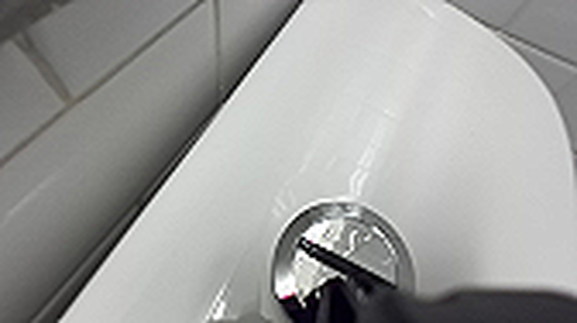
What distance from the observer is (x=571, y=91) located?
0.907ft

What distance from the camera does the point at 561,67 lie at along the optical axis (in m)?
0.265

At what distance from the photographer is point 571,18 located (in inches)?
9.41

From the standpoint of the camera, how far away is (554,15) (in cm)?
24.6
